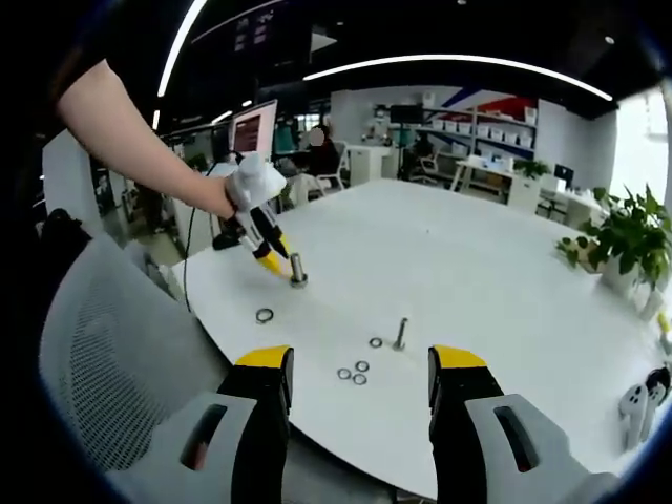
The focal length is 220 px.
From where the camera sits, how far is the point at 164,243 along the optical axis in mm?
2188

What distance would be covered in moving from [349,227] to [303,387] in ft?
1.624

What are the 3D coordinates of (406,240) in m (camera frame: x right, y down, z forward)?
(0.148, -0.025, 0.588)

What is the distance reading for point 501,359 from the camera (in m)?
0.252

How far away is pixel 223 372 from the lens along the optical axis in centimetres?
24.8

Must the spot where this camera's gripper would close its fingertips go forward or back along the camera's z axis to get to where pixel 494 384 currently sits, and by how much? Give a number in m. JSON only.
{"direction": "back", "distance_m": 0.066}

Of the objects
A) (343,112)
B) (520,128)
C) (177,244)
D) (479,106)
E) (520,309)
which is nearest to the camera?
(520,309)

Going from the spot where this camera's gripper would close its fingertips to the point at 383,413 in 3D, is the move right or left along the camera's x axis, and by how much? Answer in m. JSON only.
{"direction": "right", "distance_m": 0.026}

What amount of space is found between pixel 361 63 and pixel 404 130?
5.673 feet

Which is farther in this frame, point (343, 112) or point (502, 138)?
point (343, 112)

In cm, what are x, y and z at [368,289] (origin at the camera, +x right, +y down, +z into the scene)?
(3.0, 7.4, 41.7)

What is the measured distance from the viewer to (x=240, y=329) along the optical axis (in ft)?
1.052

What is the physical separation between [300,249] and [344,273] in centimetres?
15.3

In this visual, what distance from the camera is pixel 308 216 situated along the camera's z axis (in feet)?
2.464

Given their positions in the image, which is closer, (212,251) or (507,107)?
(212,251)

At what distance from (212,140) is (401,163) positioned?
4670 millimetres

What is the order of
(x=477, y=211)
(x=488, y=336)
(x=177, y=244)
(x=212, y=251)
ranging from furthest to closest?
(x=177, y=244)
(x=477, y=211)
(x=212, y=251)
(x=488, y=336)

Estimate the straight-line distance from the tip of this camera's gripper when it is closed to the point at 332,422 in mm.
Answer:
164

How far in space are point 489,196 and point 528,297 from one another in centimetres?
430.1

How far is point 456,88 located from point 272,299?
611.9 cm

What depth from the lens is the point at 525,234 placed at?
63.6 cm

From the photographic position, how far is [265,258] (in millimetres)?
348

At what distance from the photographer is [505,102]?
337.7 cm

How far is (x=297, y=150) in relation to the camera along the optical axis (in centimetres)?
200.1

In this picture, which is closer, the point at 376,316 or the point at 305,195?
the point at 376,316

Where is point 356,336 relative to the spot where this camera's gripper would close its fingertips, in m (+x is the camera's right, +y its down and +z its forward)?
(-0.005, 0.075, 0.190)

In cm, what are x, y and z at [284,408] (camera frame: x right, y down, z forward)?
(-2.7, 6.3, 6.8)
